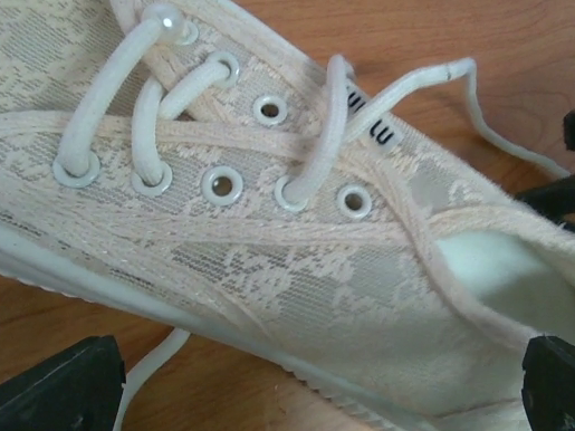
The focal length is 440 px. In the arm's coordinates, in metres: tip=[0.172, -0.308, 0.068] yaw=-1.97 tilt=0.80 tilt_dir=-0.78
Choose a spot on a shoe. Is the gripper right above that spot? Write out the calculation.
Shoe: pixel (170, 169)
Spot straight below the gripper: (311, 363)
Gap right in the picture ≈ -0.036 m
Gap up in the picture ≈ 0.041 m
Picture right, in the arm's axes = (cos(yaw), sin(yaw)) = (cos(-1.97), sin(-1.97)) = (-0.389, -0.921)
Picture up, in the arm's axes = (-sin(yaw), cos(yaw)) = (0.921, -0.389)
Move = gap right * picture right + gap up * picture up = -0.036 * (-0.389, -0.921) + 0.041 * (0.921, -0.389) = (0.052, 0.017) m
Target = tip + move = (0.172, -0.308) + (0.052, 0.017) = (0.224, -0.291) m
Distance to move = sqrt(0.052^2 + 0.017^2) = 0.055 m
Lined up (within 0.02 m)? 0.055 >= 0.02, so no
